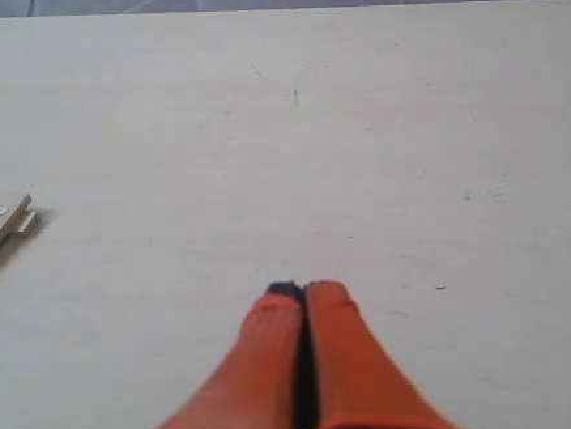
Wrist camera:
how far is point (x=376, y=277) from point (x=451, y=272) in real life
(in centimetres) 4.1 centimetres.
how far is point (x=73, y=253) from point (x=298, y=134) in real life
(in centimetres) 17.7 centimetres.
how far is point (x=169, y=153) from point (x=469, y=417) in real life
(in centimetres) 28.1 centimetres.
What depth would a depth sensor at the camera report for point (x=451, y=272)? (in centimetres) 36.1 centimetres.
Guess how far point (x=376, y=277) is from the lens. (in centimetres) 36.3 centimetres.
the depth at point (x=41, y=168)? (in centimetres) 47.8 centimetres.
